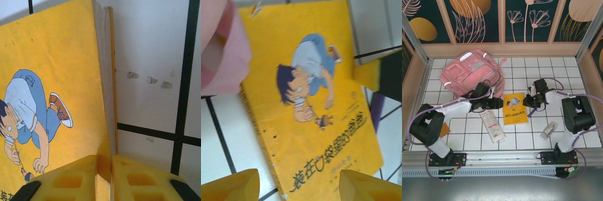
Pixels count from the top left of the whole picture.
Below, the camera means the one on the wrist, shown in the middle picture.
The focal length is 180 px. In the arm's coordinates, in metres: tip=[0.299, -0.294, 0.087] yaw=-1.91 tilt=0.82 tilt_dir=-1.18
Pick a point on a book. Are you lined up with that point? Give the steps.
Book: at (320, 115)
Spot straight below the gripper: (243, 155)
Error right in the picture ≈ 0.076 m
Error up in the picture ≈ 0.034 m
Picture right, in the arm's axes = (cos(yaw), sin(yaw)) = (cos(-1.91), sin(-1.91)) = (-0.333, -0.943)
Picture up, in the arm's axes = (-sin(yaw), cos(yaw)) = (0.943, -0.333)
Move = error right × picture right + error up × picture up = 0.076 × (-0.333, -0.943) + 0.034 × (0.943, -0.333) = (0.007, -0.083) m
New position = tip + move = (0.299, -0.294) + (0.007, -0.083) = (0.306, -0.377) m
Distance to move = √(0.007² + (-0.083)²) = 0.083 m
Lined up (within 0.02 m)? 0.083 ≥ 0.02, so no
